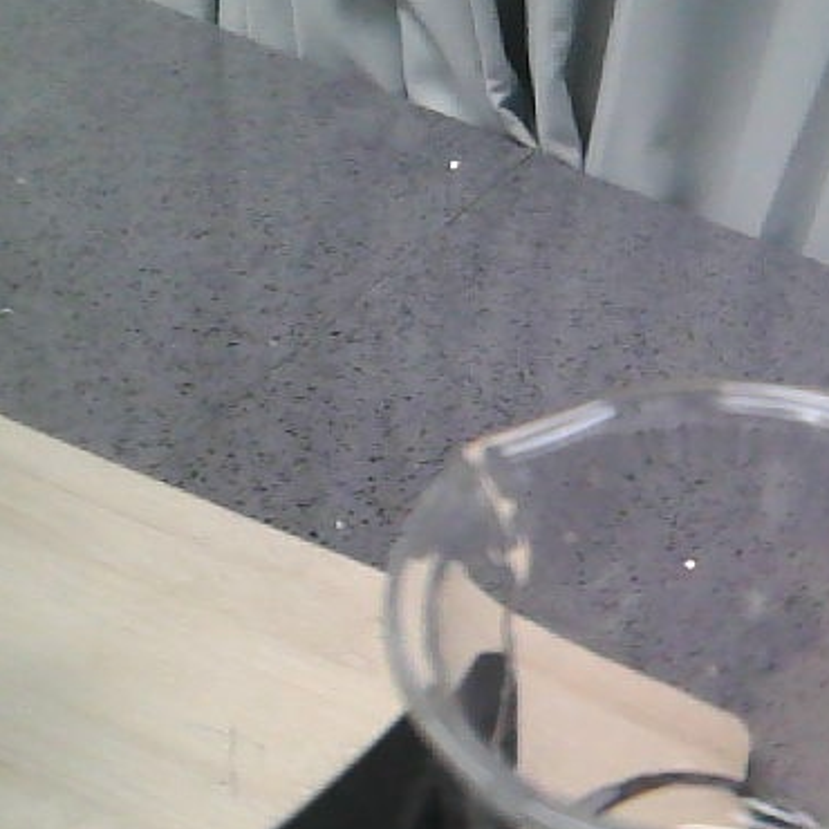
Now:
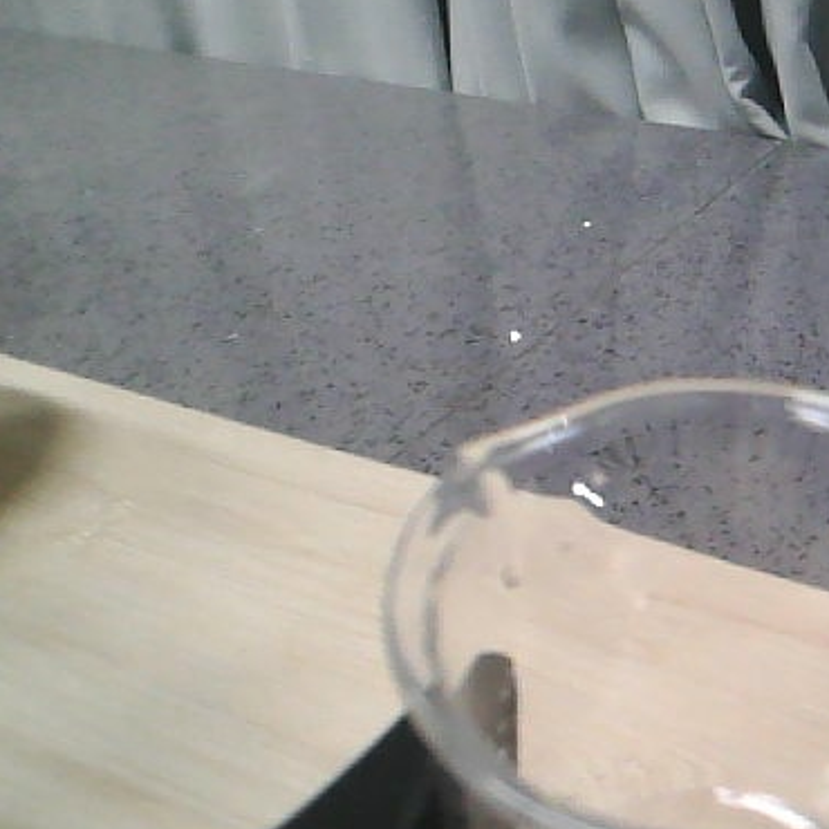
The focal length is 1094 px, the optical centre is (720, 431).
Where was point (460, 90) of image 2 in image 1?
[226, 26]
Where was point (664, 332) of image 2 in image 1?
[407, 355]
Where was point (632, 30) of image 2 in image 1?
[405, 13]
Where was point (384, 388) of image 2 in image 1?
[153, 387]
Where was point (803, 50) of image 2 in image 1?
[559, 84]
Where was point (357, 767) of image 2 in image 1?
on the gripper
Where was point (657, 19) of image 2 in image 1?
[429, 13]
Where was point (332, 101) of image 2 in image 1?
[91, 17]
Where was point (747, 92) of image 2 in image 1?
[505, 103]
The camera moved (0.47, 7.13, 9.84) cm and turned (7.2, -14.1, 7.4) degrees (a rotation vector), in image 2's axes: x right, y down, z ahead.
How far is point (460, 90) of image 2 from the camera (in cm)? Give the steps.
In image 1: (226, 26)
Lens distortion: small
Corrected for the turn = (226, 26) rotated by (-7.2, 14.1, -7.4) degrees = (500, 243)
Disparity in y = 243 - 90 = 153 px
Pixels from centre = 243 - 431 = -188 px
Depth = (focal length * move down - pixels from centre * move ahead) / disparity = (1094 * 7.13 - (-188) * 9.84) / 153 = (7800.22 - (-1849.92)) / 153 = 9650.14 / 153 = 63.1 cm
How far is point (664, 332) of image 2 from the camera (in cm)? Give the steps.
In image 1: (407, 355)
Lens distortion: small
Corrected for the turn = (407, 355) rotated by (-7.2, 14.1, -7.4) degrees = (686, 516)
Disparity in y = 516 - 332 = 184 px
Pixels from centre = 516 - 431 = 85 px
Depth = (focal length * move down - pixels from centre * move ahead) / disparity = (1094 * 7.13 - 85 * 9.84) / 184 = (7800.22 - 836.4) / 184 = 6963.82 / 184 = 37.8 cm
